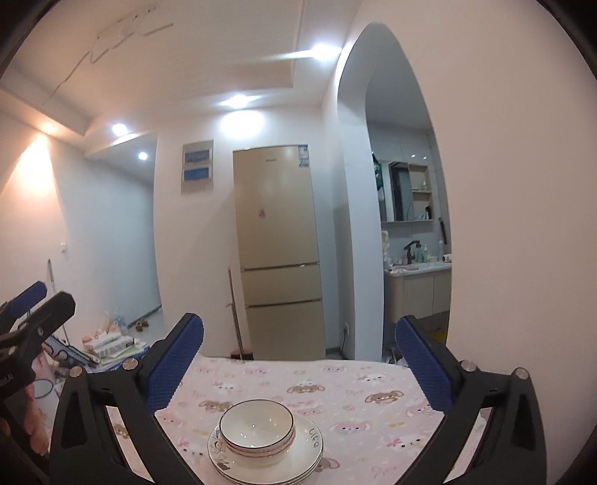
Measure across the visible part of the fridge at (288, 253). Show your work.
Real span ~ 51.0 cm
Opposite edges: (239, 258), (318, 251)
Span in the image = sqrt((318 - 239)**2 + (258 - 251)**2) = 79 px
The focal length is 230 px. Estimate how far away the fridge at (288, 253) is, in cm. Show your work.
Distance from the camera = focal length * real span / span in the image = 230 * 51.0 / 79 = 148.5 cm
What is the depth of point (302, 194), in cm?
147.5
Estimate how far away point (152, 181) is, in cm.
341.2
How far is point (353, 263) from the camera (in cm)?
158.9
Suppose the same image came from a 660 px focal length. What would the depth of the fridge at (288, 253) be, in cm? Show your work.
Distance from the camera = focal length * real span / span in the image = 660 * 51.0 / 79 = 426.1 cm
